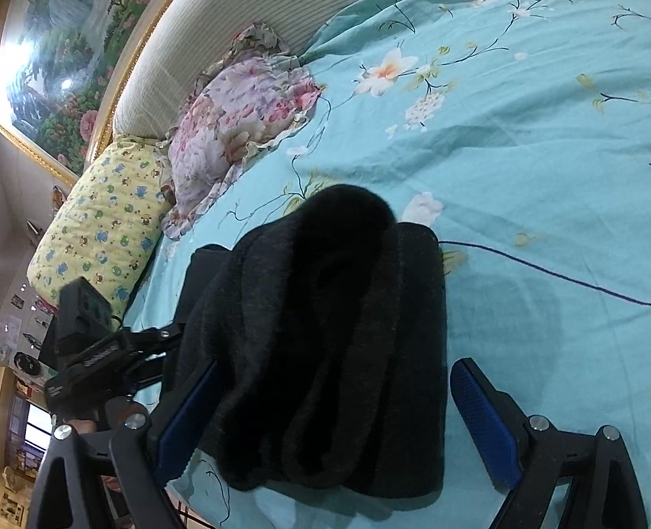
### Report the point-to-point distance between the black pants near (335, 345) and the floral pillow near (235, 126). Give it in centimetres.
50.1 centimetres

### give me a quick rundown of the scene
A folded black cloth item sits on a turquoise floral bedsheet, between the dark jaws of a gripper. Two patterned pillows lie near a padded headboard with gold trim. A second black gripper-like device and a cluttered part of the room show at the left.

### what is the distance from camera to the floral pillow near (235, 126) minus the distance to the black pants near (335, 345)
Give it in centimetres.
38.0 centimetres

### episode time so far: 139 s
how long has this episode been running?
139 seconds

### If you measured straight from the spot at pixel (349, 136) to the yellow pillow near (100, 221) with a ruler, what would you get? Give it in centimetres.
65.5 centimetres

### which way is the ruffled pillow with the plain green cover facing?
The ruffled pillow isn't plain green; it has a pink and purple floral print.

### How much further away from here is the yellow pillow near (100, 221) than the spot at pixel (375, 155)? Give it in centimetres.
34.2 centimetres

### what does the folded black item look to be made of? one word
Fabric

